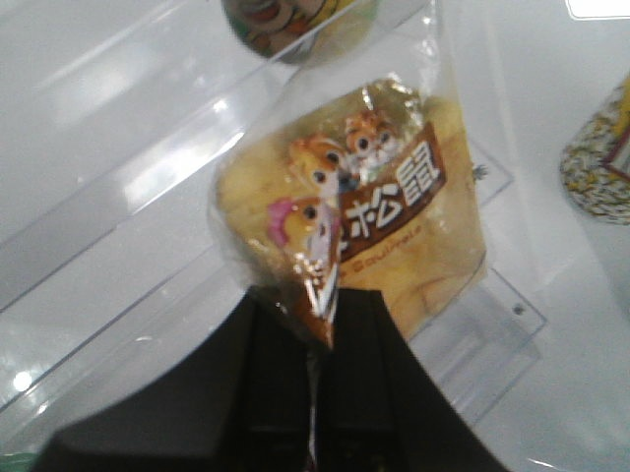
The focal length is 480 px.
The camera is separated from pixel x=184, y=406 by 6.9 cm.
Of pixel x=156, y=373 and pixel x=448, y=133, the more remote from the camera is pixel x=156, y=373.
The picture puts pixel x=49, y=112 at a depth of 42.4 cm.
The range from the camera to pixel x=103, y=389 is 34.0 cm.
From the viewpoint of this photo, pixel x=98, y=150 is 41.2 cm away.
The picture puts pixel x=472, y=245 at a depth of 15.1 cm.
